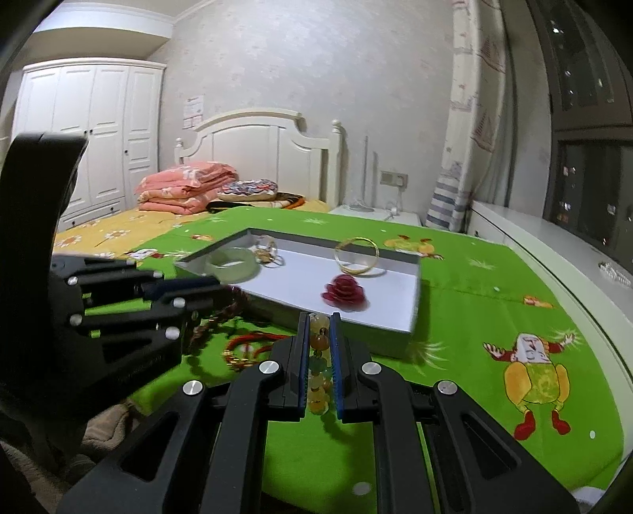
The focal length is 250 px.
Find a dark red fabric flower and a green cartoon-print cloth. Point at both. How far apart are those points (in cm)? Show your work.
Dark red fabric flower: pixel (343, 291), depth ≈ 26.0 cm
Green cartoon-print cloth: pixel (475, 288), depth ≈ 30.4 cm
Gap in the image plane ≈ 20.4 cm
Depth gap = 30.4 - 26.0 = 4.4 cm
Straight-line distance = sqrt(gap in the image plane^2 + depth gap^2) = sqrt(20.4^2 + 4.4^2) = 20.9 cm
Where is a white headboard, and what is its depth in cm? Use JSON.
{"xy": [262, 143], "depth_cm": 158.7}
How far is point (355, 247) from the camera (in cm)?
35.7
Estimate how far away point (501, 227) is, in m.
0.56
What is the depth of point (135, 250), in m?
0.40
